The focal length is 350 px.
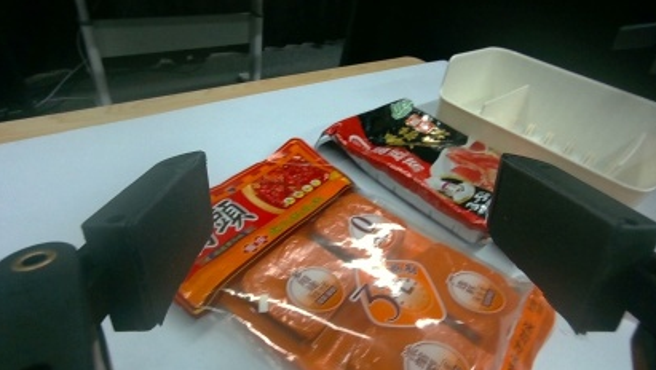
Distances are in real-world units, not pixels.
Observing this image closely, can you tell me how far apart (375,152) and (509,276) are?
156 millimetres

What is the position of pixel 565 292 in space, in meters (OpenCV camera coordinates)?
(0.051, 0.023, 0.074)

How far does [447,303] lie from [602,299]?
0.508 feet

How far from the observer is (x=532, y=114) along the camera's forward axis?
45.3 cm

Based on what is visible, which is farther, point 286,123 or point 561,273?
point 286,123

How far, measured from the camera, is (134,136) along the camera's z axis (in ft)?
1.102

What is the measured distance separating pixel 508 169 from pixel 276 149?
10.33 inches

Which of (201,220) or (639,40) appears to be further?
(639,40)

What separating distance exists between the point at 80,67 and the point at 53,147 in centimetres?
178.8

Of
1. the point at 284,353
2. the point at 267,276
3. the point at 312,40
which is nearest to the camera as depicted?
the point at 284,353

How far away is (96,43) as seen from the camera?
1369 millimetres

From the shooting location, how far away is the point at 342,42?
272.4 centimetres

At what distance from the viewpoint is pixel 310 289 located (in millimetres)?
208

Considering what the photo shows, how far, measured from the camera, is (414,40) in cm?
142.3

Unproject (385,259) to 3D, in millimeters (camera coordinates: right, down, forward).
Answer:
(39, 51, 236)

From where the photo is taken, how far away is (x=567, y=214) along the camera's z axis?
72 mm

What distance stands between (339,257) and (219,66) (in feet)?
7.006

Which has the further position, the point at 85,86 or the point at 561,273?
the point at 85,86

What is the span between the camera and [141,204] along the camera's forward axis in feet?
0.220

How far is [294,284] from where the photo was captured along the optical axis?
0.687 ft

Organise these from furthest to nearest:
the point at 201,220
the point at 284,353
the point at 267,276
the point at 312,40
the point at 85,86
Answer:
the point at 312,40
the point at 85,86
the point at 267,276
the point at 284,353
the point at 201,220

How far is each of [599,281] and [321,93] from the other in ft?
1.453

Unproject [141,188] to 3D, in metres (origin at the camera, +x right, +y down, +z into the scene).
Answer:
(-0.040, 0.001, 0.073)
